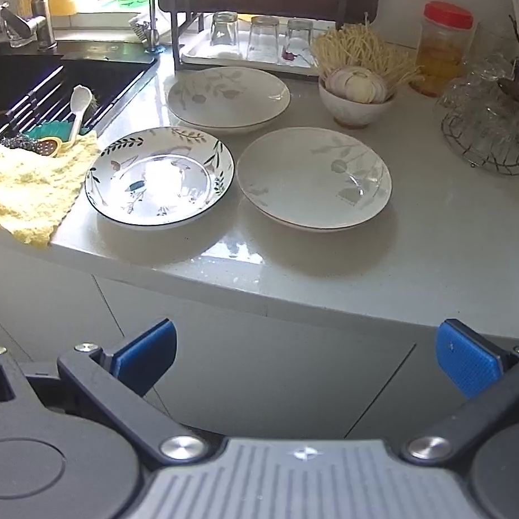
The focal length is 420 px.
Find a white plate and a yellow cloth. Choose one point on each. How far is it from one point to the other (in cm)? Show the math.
White plate: pixel (314, 180), depth ≈ 53.9 cm
Yellow cloth: pixel (12, 188), depth ≈ 46.5 cm
Difference across the image ≈ 40.9 cm
Depth difference = 53.9 - 46.5 = 7.4 cm
Straight-line distance = √(difference across the image² + depth difference²) = √(40.9² + 7.4²) = 41.6 cm
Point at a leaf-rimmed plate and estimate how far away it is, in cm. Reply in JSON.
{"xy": [160, 177], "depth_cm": 51.0}
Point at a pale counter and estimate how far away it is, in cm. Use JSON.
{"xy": [449, 233], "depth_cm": 51.0}
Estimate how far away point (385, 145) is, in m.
0.623
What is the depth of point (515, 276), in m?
0.474
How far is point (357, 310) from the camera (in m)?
0.418
